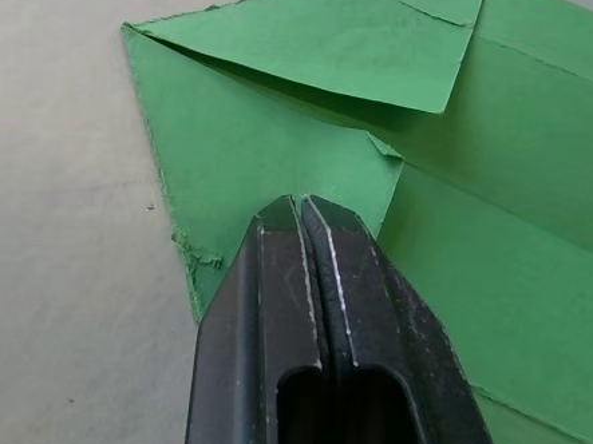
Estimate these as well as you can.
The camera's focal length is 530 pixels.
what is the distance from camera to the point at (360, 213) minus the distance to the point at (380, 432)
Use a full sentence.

The difference in camera distance, the point at (360, 213) minus the point at (380, 432), is 4.4 centimeters.

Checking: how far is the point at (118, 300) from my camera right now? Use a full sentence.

The point at (118, 300) lies at roughly 9.4 centimeters from the camera.

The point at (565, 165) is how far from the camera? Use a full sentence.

From where the picture was taken, the point at (565, 165) is about 12.1 centimeters away.

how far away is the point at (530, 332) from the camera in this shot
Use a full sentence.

The point at (530, 332) has a depth from the camera of 10.3 centimeters.

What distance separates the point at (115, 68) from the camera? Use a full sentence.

The photo places the point at (115, 68) at a depth of 11.5 centimeters.

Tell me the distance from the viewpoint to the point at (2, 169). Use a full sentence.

The estimated depth of the point at (2, 169) from the camera is 10.1 centimeters.

